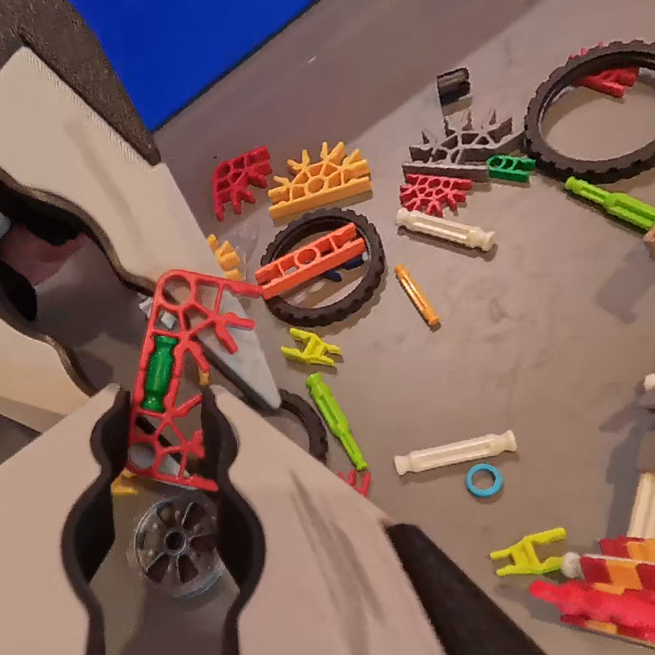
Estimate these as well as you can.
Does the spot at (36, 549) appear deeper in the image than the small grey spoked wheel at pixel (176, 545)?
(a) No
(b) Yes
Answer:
a
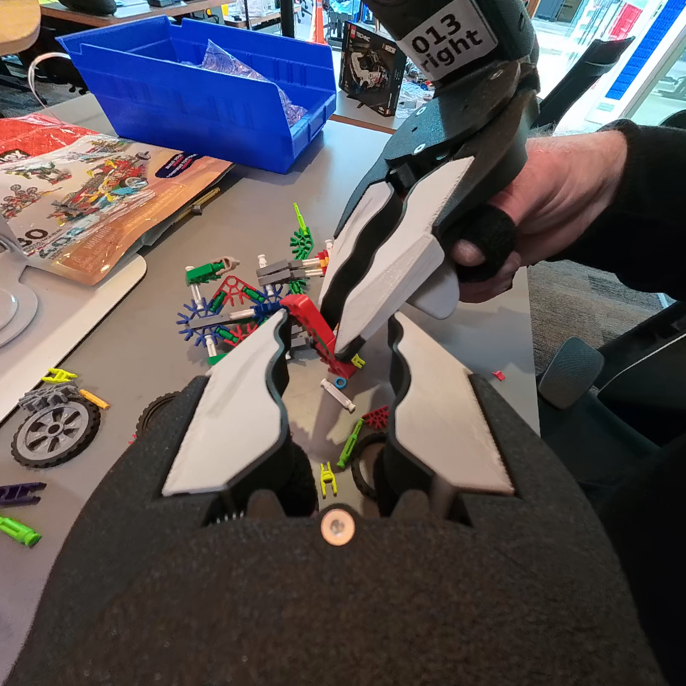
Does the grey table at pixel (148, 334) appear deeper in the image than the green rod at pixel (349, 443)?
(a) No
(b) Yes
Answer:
b
